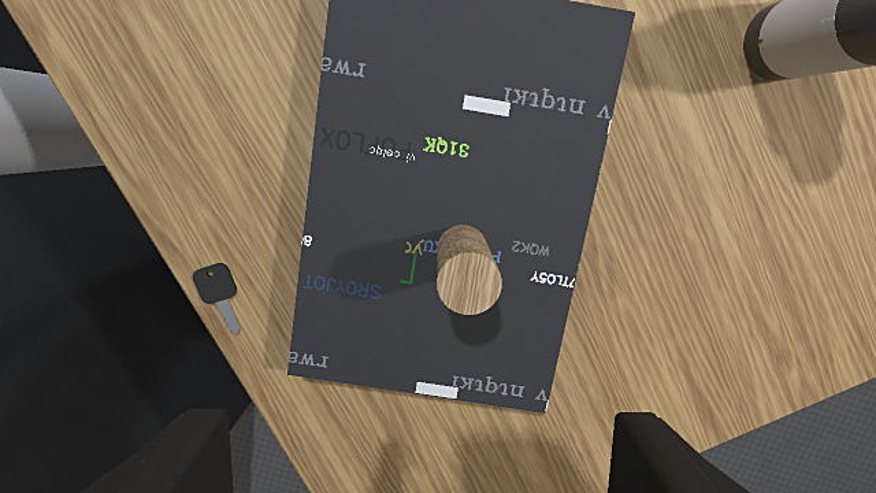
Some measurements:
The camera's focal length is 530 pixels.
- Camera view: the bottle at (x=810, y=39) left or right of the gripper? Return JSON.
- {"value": "right"}
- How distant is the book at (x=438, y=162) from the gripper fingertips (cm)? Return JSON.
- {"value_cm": 19}
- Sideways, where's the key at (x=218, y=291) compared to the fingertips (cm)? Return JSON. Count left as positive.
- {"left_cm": 13}
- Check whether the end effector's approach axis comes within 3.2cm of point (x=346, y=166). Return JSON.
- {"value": false}
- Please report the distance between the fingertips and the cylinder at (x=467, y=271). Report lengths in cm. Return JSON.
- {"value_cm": 11}
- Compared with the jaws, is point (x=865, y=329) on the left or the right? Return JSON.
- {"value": "right"}
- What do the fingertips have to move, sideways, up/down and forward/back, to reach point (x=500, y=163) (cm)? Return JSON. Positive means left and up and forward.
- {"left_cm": -4, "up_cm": 6, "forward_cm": 18}
